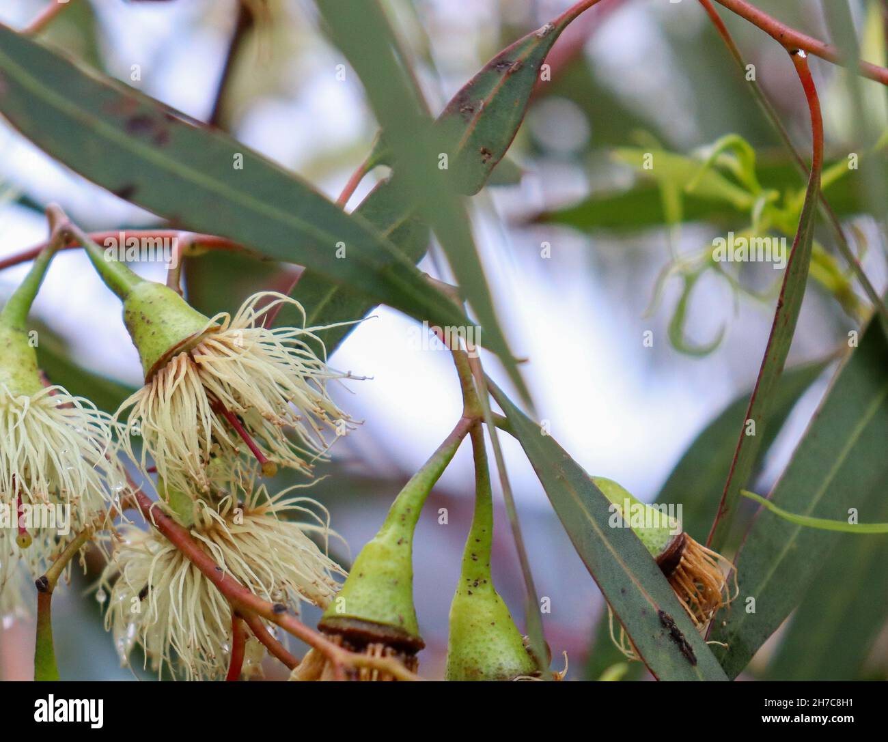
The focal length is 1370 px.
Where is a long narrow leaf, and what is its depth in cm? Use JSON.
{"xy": [775, 336], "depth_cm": 16.6}
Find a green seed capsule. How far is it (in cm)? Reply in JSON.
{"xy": [482, 602], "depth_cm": 15.8}
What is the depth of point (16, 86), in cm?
15.0
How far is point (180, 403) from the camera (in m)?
0.172
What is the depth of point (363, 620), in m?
0.147
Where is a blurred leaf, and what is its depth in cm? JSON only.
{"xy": [693, 205], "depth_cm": 26.8}
